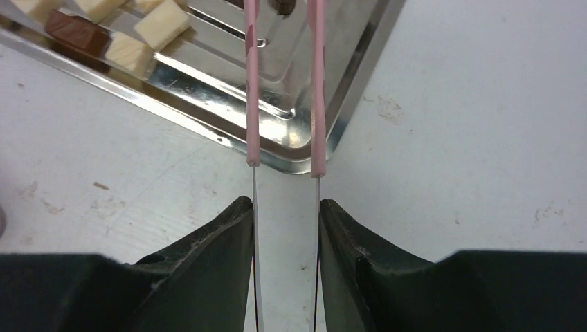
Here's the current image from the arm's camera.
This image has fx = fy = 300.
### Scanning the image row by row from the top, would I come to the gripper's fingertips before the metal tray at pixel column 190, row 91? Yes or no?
no

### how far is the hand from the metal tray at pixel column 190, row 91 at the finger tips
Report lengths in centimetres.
14.4 centimeters

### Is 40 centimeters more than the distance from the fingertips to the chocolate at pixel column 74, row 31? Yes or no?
yes

